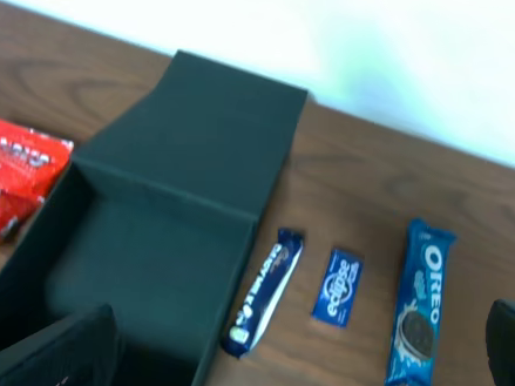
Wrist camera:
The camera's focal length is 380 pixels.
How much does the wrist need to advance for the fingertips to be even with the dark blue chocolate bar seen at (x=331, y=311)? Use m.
0.248 metres along the approach axis.
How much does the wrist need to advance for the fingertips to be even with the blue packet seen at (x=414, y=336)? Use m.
0.224 metres along the approach axis.
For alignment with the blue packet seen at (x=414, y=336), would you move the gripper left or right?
It's right for the blue packet seen at (x=414, y=336).
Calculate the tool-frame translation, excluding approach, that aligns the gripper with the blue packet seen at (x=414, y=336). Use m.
You'd move 0.122 metres right and 0.227 metres down.
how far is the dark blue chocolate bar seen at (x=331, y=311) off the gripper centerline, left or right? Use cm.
3.7 centimetres right, approximately.
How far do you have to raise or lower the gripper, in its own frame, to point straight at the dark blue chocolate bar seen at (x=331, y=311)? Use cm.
Go 21.6 centimetres down.
